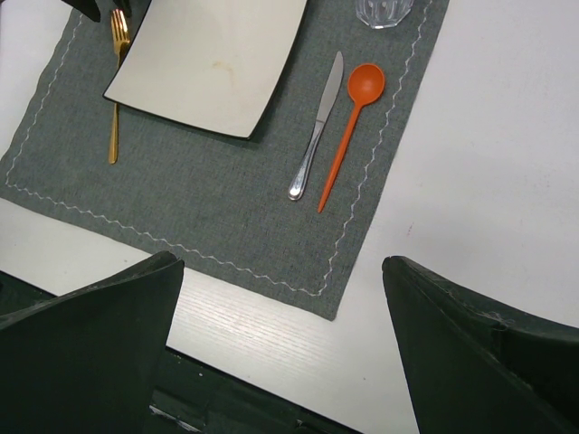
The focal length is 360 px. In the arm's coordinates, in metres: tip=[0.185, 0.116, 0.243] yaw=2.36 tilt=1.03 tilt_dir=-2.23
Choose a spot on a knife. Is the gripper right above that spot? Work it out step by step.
Knife: pixel (335, 80)
Where the gripper would land: (326, 264)
Offset right in the image ≈ 0.012 m
Offset up in the image ≈ 0.212 m
Image right, in the arm's axes = (cos(yaw), sin(yaw)) = (cos(2.36), sin(2.36)) = (-0.710, 0.704)
Image up, in the arm's axes = (-sin(yaw), cos(yaw)) = (-0.704, -0.710)
Move = offset right · image right + offset up · image up = 0.012 · (-0.710, 0.704) + 0.212 · (-0.704, -0.710) = (-0.158, -0.142) m
Goal = tip + move = (0.185, 0.116) + (-0.158, -0.142) = (0.027, -0.026) m
Length of the move = √((-0.158)² + (-0.142)²) = 0.212 m
Lined up (within 0.02 m)? 0.212 ≥ 0.02, so no
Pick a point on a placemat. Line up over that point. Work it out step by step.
Placemat: pixel (194, 193)
Where the gripper would land: (326, 264)
Offset right in the image ≈ -0.157 m
Offset up in the image ≈ 0.082 m
Image right, in the arm's axes = (cos(yaw), sin(yaw)) = (cos(2.36), sin(2.36)) = (-0.710, 0.704)
Image up, in the arm's axes = (-sin(yaw), cos(yaw)) = (-0.704, -0.710)
Move = offset right · image right + offset up · image up = -0.157 · (-0.710, 0.704) + 0.082 · (-0.704, -0.710) = (0.054, -0.169) m
Goal = tip + move = (0.185, 0.116) + (0.054, -0.169) = (0.239, -0.053) m
Length of the move = √(0.054² + (-0.169)²) = 0.177 m
Lined up already (within 0.02 m)? 0.177 ≥ 0.02, so no
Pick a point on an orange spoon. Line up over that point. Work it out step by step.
Orange spoon: pixel (366, 83)
Where the gripper would land: (326, 264)
Offset right in the image ≈ 0.048 m
Offset up in the image ≈ 0.201 m
Image right, in the arm's axes = (cos(yaw), sin(yaw)) = (cos(2.36), sin(2.36)) = (-0.710, 0.704)
Image up, in the arm's axes = (-sin(yaw), cos(yaw)) = (-0.704, -0.710)
Move = offset right · image right + offset up · image up = 0.048 · (-0.710, 0.704) + 0.201 · (-0.704, -0.710) = (-0.176, -0.109) m
Goal = tip + move = (0.185, 0.116) + (-0.176, -0.109) = (0.009, 0.007) m
Length of the move = √((-0.176)² + (-0.109)²) = 0.207 m
Lined up already (within 0.02 m)? 0.207 ≥ 0.02, so no
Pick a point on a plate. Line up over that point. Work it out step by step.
Plate: pixel (204, 63)
Where the gripper would land: (326, 264)
Offset right in the image ≈ -0.150 m
Offset up in the image ≈ 0.248 m
Image right, in the arm's axes = (cos(yaw), sin(yaw)) = (cos(2.36), sin(2.36)) = (-0.710, 0.704)
Image up, in the arm's axes = (-sin(yaw), cos(yaw)) = (-0.704, -0.710)
Move = offset right · image right + offset up · image up = -0.150 · (-0.710, 0.704) + 0.248 · (-0.704, -0.710) = (-0.068, -0.282) m
Goal = tip + move = (0.185, 0.116) + (-0.068, -0.282) = (0.117, -0.166) m
Length of the move = √((-0.068)² + (-0.282)²) = 0.290 m
Lined up already (within 0.02 m)? 0.290 ≥ 0.02, so no
